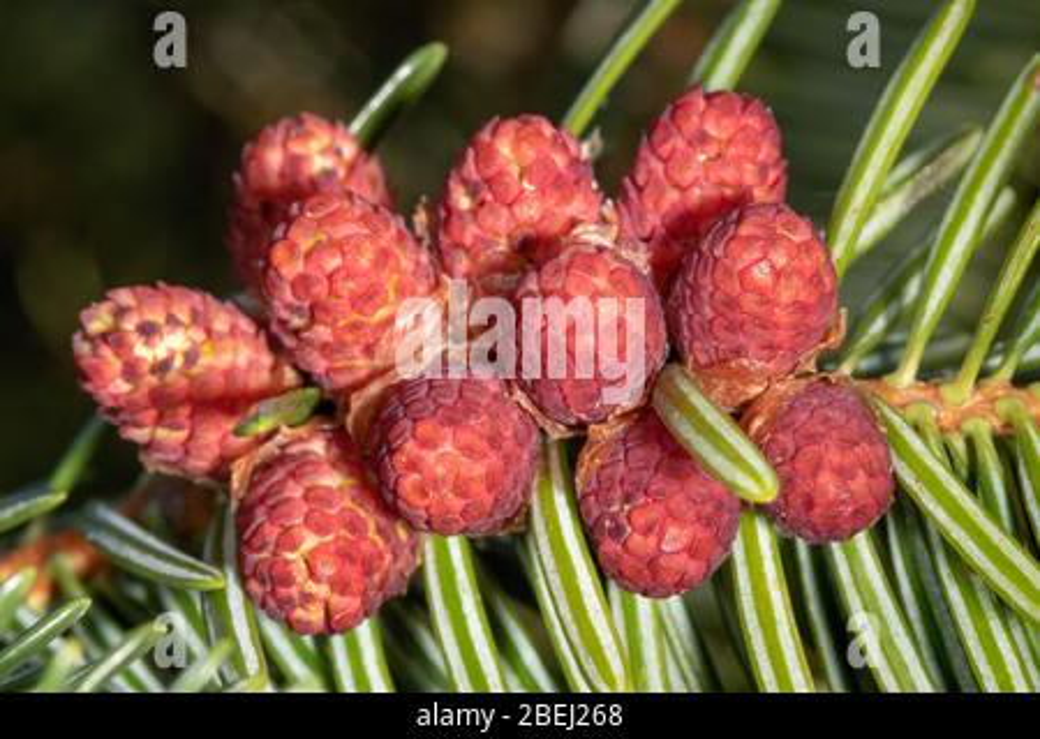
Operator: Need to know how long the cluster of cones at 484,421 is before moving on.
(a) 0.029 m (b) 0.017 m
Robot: (a) 0.029 m
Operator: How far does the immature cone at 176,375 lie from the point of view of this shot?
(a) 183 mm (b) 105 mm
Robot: (b) 105 mm
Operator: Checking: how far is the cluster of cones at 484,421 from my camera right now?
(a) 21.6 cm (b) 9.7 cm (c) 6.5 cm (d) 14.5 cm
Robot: (b) 9.7 cm
